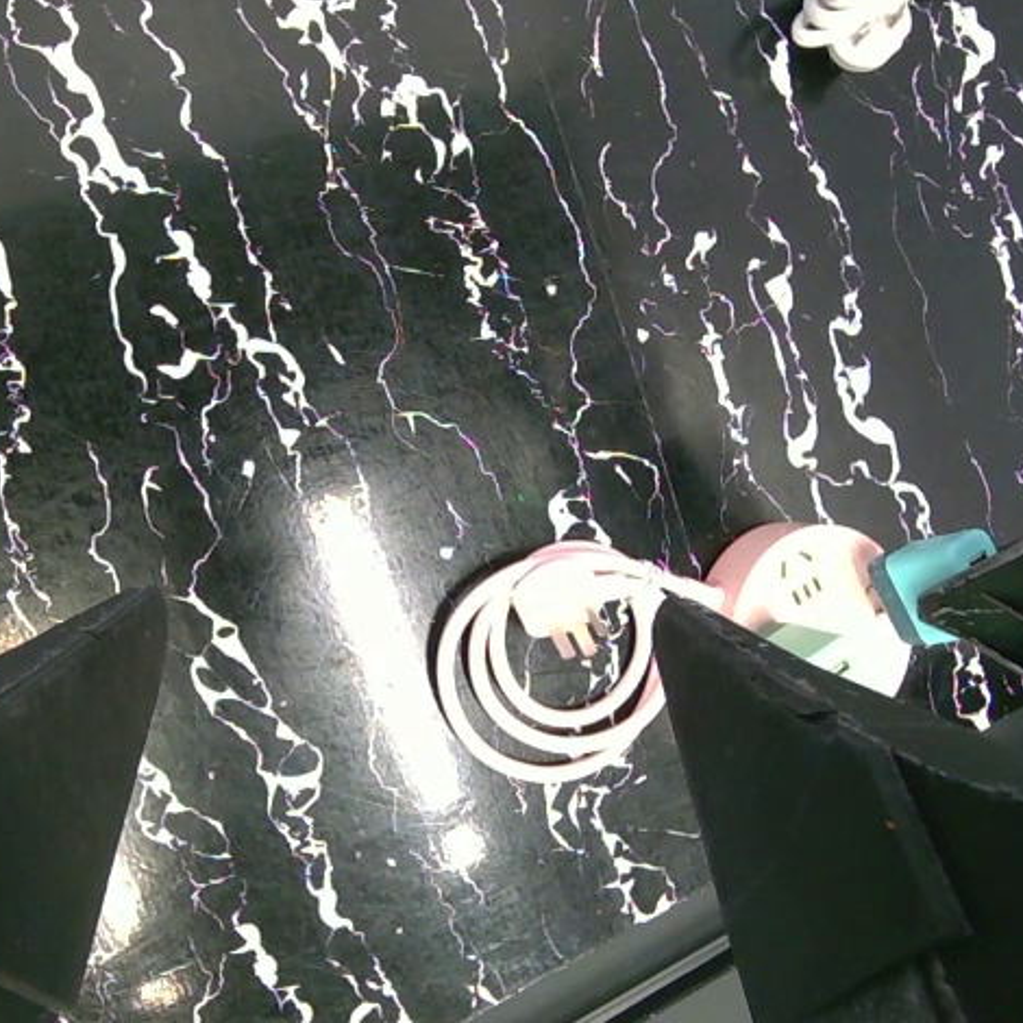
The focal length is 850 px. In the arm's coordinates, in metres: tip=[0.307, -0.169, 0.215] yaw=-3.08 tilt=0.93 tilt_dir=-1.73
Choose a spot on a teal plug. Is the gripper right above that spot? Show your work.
Teal plug: pixel (910, 571)
Where the gripper would land: (274, 572)
Offset right in the image: about 0.250 m
Offset up in the image: about 0.003 m
Image right, in the arm's axes = (cos(yaw), sin(yaw)) = (cos(-3.08), sin(-3.08)) = (-0.998, -0.062)
Image up, in the arm's axes = (-sin(yaw), cos(yaw)) = (0.062, -0.998)
Move = offset right * image right + offset up * image up = 0.250 * (-0.998, -0.062) + 0.003 * (0.062, -0.998) = (-0.249, -0.018) m
New position = tip + move = (0.307, -0.169) + (-0.249, -0.018) = (0.058, -0.187) m
Length of the move = sqrt((-0.249)^2 + (-0.018)^2) = 0.250 m
Lined up (within 0.02 m)? 0.250 >= 0.02, so no
